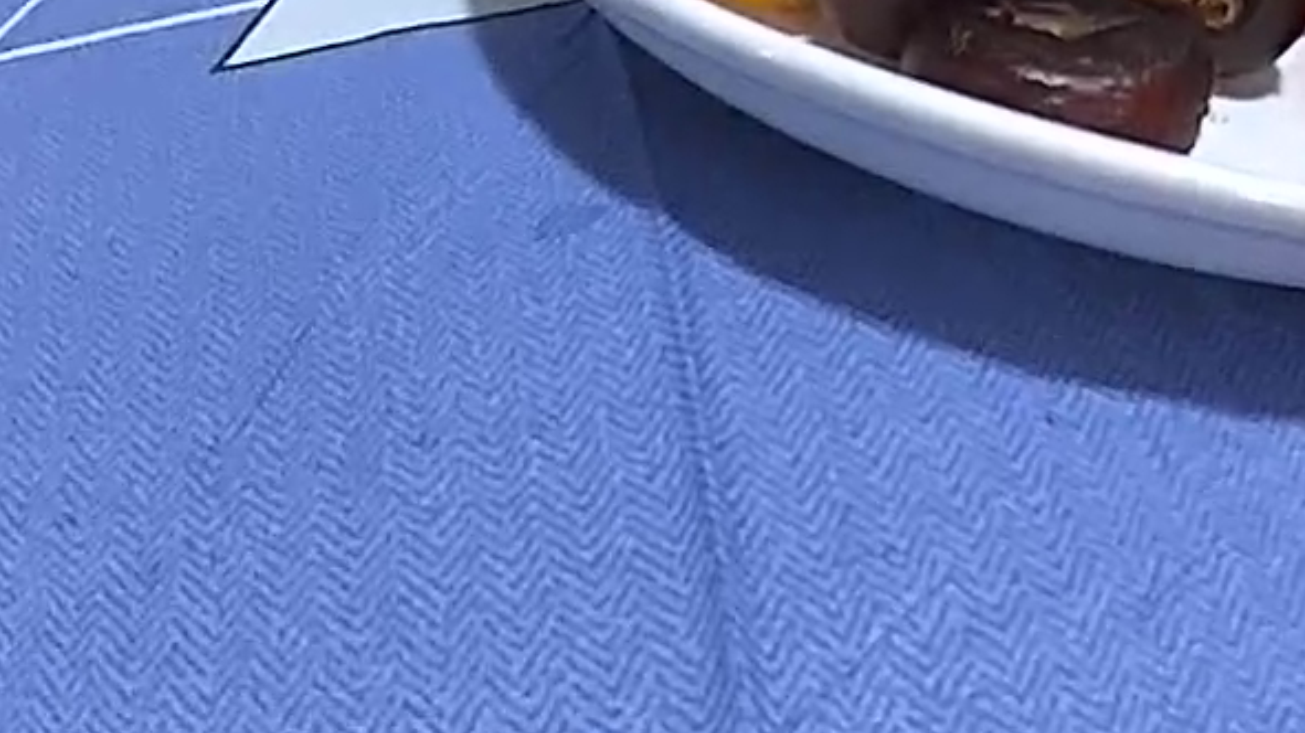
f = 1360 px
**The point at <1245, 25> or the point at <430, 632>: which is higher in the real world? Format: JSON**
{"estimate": "point at <1245, 25>"}

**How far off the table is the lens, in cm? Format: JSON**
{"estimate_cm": 12.5}

